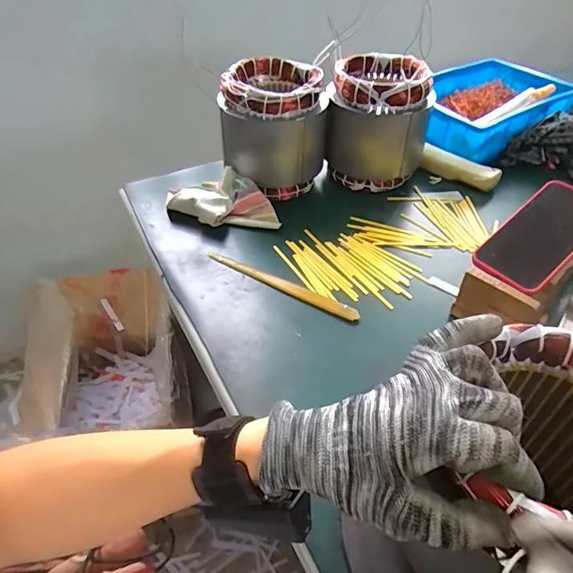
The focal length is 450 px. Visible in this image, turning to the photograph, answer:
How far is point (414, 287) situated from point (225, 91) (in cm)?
36.3

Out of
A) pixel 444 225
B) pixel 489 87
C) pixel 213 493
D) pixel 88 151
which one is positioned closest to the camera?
pixel 213 493

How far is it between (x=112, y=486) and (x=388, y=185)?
56.1 cm

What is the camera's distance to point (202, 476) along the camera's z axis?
264 mm

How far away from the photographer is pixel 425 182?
2.349 ft

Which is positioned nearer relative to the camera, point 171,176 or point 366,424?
point 366,424

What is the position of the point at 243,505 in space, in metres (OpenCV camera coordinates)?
(-0.027, 0.139, 0.283)

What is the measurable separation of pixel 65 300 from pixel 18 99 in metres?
0.592

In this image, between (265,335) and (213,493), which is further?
(265,335)

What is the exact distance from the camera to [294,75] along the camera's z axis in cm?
66.3

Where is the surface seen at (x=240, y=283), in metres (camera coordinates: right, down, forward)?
(-0.057, -0.003, 0.551)

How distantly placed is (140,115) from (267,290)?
0.946 meters

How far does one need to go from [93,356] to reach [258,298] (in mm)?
695

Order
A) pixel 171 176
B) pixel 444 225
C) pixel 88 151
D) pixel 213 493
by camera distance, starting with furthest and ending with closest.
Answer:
pixel 88 151 > pixel 171 176 > pixel 444 225 > pixel 213 493

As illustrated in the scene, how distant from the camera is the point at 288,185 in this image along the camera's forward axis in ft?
2.156

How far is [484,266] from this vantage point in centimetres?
49.7

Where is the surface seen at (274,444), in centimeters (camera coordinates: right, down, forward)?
(-0.7, 9.0, 25.4)

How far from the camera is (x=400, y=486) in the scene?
22.3cm

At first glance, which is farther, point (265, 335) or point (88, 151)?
point (88, 151)

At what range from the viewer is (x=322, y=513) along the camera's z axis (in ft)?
1.203

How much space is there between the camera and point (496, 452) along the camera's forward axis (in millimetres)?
208

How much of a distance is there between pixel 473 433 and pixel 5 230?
128.1 centimetres

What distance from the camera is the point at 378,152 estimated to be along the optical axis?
2.170ft
